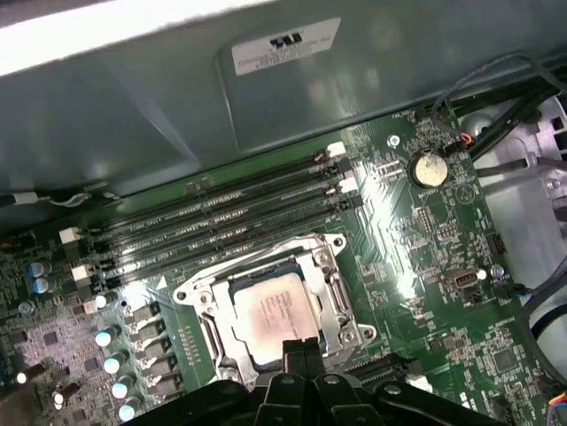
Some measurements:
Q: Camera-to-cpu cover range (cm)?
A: Approx. 19.9 cm.
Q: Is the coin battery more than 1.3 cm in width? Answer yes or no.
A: Yes.
